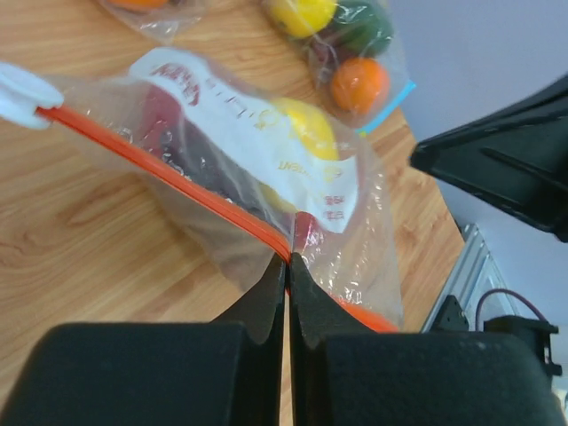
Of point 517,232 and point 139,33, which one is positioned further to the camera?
point 517,232

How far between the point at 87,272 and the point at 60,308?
29 millimetres

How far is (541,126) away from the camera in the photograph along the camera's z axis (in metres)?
0.17

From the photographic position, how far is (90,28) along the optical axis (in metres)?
0.29

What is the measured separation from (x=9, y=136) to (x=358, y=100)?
0.36 m

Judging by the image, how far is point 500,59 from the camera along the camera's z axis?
0.56m

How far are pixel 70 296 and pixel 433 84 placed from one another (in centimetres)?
64.4

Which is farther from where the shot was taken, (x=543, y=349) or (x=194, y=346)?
(x=543, y=349)

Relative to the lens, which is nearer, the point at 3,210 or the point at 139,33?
the point at 3,210

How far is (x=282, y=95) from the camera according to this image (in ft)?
1.41

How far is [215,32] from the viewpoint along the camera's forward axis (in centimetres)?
38.3

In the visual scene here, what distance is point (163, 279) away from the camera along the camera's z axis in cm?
28.9

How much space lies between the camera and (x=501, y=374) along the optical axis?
0.03m

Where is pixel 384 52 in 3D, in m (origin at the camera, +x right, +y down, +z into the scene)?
(0.125, -0.214, 0.453)

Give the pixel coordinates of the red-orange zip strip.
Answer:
(178, 177)

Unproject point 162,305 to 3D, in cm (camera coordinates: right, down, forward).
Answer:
(-10.4, 7.4, 28.3)

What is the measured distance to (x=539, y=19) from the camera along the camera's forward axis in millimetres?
505

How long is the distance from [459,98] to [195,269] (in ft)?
1.83
